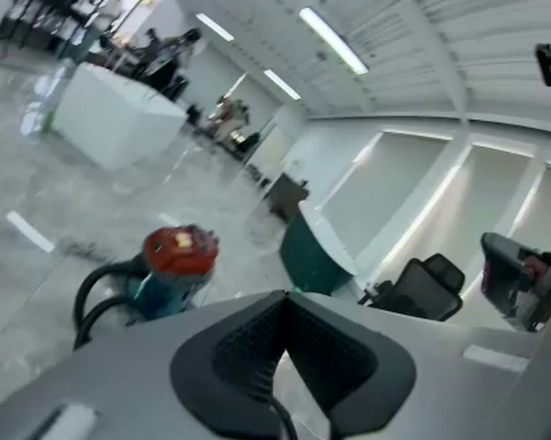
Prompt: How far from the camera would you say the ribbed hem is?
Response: Not in frame.

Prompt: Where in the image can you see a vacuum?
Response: column 175, row 259

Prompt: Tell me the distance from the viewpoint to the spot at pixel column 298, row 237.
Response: 2.34 metres.

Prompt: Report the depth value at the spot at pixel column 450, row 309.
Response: 1.12 metres.

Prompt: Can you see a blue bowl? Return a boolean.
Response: False

